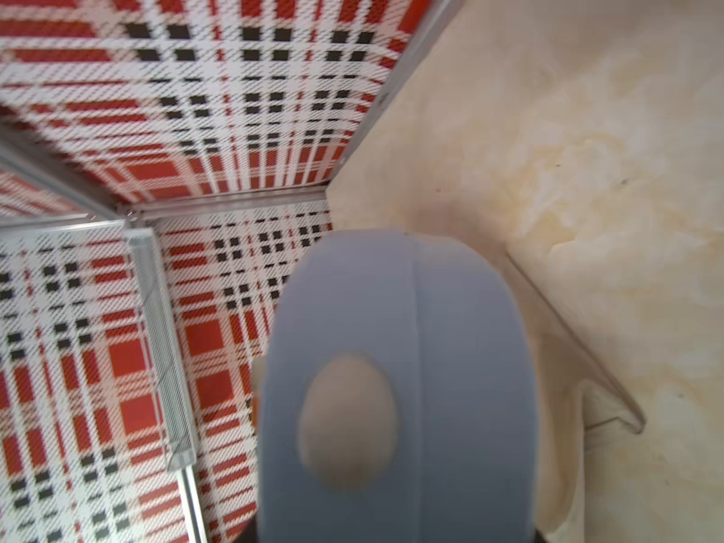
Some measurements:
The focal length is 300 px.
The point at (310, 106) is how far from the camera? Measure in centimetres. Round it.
49cm
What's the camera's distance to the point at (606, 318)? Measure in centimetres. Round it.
20cm
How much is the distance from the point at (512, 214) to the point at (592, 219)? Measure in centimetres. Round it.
6cm
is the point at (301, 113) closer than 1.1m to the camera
yes
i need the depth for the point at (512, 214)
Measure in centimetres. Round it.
25cm
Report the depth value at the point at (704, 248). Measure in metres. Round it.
0.15m
